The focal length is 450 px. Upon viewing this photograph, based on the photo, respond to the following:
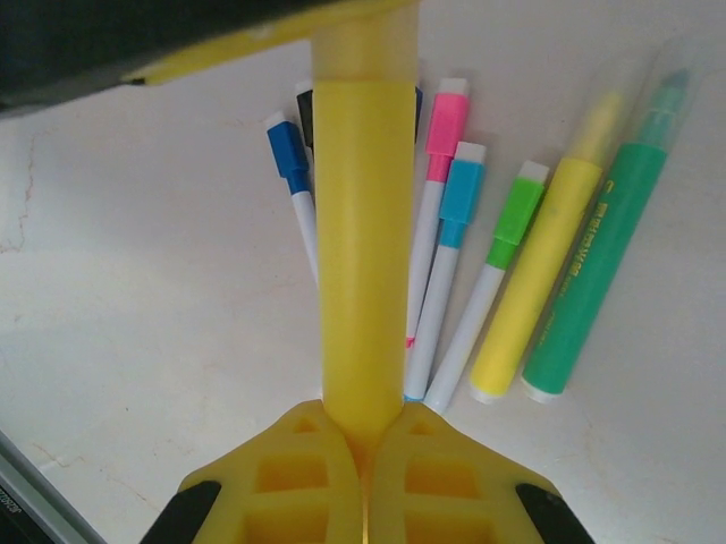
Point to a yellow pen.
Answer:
(360,226)

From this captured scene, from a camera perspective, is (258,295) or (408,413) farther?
(258,295)

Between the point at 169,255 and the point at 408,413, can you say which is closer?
the point at 408,413

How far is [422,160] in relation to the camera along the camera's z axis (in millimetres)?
193

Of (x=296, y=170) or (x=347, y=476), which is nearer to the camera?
(x=347, y=476)

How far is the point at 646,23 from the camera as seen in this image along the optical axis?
0.512 ft

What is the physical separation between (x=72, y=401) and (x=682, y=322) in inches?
14.38

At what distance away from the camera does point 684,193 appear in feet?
0.504

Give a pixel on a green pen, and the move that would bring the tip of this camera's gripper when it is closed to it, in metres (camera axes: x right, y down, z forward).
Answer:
[607,249], offset (0.085, -0.041, 0.060)

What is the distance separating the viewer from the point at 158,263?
0.882 feet

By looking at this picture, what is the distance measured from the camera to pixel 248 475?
6.5 cm

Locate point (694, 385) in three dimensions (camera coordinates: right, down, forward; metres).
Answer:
(0.117, 0.040, 0.155)

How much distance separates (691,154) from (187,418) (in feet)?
0.908

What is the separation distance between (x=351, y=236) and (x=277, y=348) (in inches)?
7.14

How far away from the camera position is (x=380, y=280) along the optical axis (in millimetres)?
66

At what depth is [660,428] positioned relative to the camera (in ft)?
0.525

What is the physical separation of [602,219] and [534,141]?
0.042m

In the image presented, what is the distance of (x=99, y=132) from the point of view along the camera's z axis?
0.941ft

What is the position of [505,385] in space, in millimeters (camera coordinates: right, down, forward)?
(57, 45, 174)
